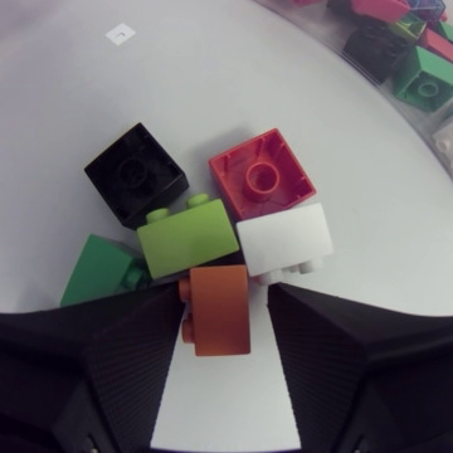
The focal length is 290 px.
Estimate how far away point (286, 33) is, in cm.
15.2
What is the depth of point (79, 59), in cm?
14.6
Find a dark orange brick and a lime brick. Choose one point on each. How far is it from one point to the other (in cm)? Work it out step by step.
Dark orange brick: at (219, 310), depth ≈ 11.7 cm
Lime brick: at (188, 239), depth ≈ 9.6 cm
Difference in the image plane ≈ 3.4 cm
Depth difference = 11.7 − 9.6 = 2.1 cm
Distance = √(difference in the image plane² + depth difference²) = √(3.4² + 2.1²) = 4.0 cm
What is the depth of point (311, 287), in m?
0.12
